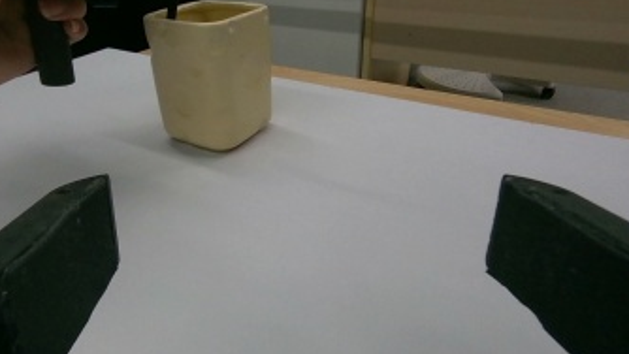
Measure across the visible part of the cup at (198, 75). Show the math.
True size ≈ 9.6 cm
Edge pixels: (155, 79), (270, 71)
Size in the image = sqrt((270 - 155)^2 + (79 - 71)^2) = 115 px
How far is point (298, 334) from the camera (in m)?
0.20
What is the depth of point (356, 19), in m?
1.47
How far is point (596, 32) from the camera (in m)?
1.14
